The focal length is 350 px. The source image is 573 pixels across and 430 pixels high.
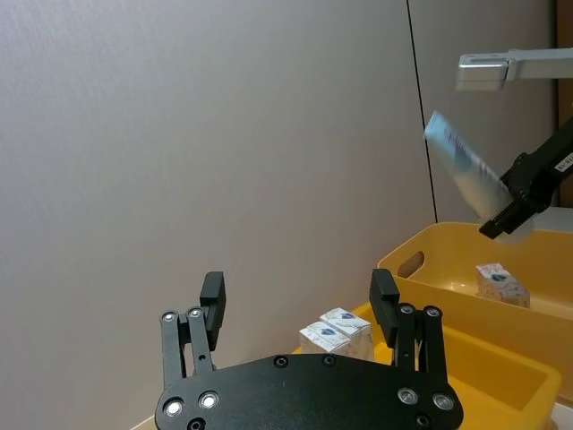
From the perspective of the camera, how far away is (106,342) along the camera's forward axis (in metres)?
0.36

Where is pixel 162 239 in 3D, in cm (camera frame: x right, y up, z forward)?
(-13.2, -2.5, 37.8)

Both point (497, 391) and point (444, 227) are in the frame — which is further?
point (444, 227)

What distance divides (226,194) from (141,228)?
3.92 inches

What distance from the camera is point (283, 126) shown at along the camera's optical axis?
439mm

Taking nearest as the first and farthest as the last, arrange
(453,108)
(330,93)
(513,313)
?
(513,313), (330,93), (453,108)

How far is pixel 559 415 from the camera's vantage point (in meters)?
0.37

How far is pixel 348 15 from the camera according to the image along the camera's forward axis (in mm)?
471

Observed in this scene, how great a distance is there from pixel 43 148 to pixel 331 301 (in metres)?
0.40

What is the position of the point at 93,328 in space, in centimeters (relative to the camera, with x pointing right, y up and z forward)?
(-19.3, -11.3, 35.2)

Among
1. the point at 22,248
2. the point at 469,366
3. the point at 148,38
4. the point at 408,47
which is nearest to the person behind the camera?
the point at 22,248

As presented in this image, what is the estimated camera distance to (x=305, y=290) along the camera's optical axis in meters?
0.49

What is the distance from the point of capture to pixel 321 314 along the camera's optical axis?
51.2 cm

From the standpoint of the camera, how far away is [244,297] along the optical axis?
44.1 cm

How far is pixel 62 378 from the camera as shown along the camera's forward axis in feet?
1.12

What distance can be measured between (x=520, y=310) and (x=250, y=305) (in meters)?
0.30

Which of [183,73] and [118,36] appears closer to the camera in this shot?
[118,36]

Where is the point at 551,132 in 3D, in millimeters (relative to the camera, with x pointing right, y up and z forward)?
(628, 199, 823)

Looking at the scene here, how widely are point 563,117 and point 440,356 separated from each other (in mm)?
936

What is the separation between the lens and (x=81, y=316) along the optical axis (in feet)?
1.13

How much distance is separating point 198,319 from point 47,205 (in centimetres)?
24.6

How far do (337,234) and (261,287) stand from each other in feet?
0.45

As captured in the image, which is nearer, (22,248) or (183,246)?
(22,248)
